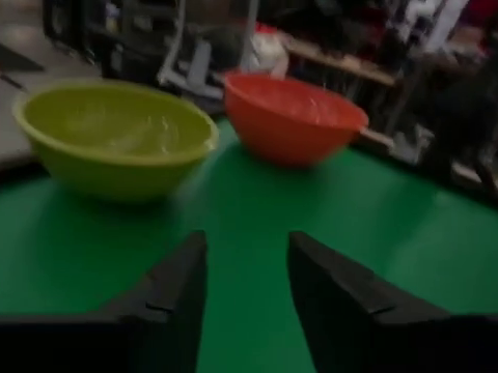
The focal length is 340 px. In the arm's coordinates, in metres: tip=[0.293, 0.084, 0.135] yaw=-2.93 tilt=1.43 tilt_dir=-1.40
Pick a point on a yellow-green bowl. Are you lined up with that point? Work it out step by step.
Yellow-green bowl: pixel (116, 136)
Spot straight below the gripper: below the image
Offset right in the image: about -0.113 m
Offset up in the image: about 0.286 m
Image right, in the arm's axes = (cos(yaw), sin(yaw)) = (cos(-2.93), sin(-2.93)) = (-0.978, -0.210)
Image up, in the arm's axes = (-sin(yaw), cos(yaw)) = (0.210, -0.978)
Move = offset right * image right + offset up * image up = -0.113 * (-0.978, -0.210) + 0.286 * (0.210, -0.978) = (0.171, -0.256) m
Goal = tip + move = (0.293, 0.084) + (0.171, -0.256) = (0.464, -0.172) m
Distance to move = sqrt(0.171^2 + (-0.256)^2) = 0.308 m
Lined up (within 0.02 m)? 0.308 >= 0.02, so no
